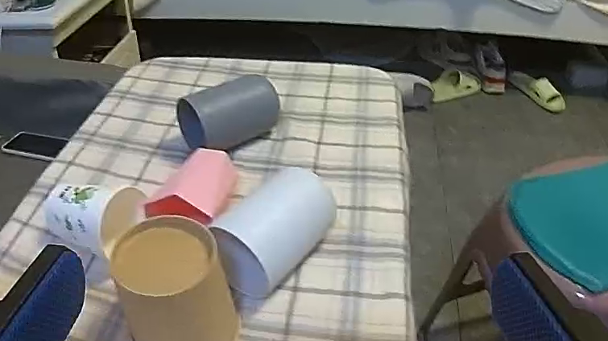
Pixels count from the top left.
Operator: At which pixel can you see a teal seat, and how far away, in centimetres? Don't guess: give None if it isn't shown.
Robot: (x=597, y=253), 44.7 centimeters
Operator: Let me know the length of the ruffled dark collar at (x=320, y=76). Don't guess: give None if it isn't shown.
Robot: None
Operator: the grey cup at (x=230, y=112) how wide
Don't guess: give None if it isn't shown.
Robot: ~7.2 centimeters
